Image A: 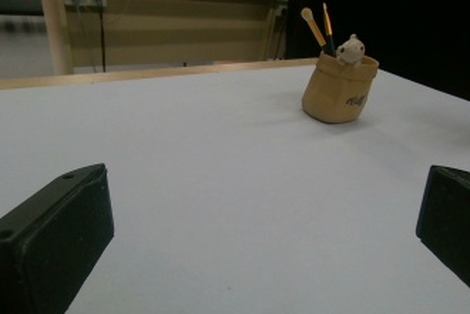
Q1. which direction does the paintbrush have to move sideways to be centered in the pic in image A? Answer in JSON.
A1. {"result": "left"}

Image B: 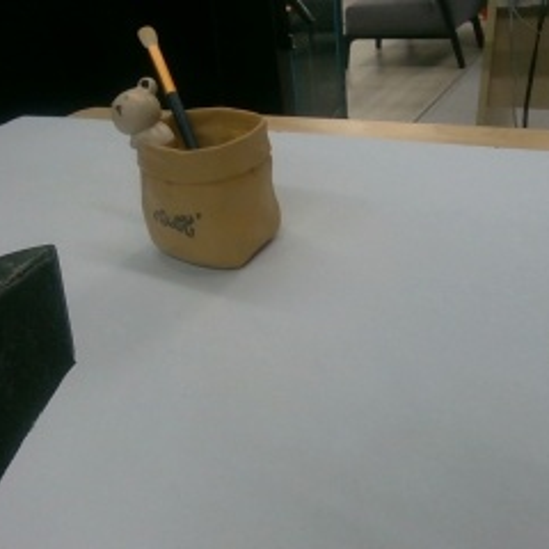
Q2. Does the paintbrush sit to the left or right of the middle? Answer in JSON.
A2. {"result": "left"}

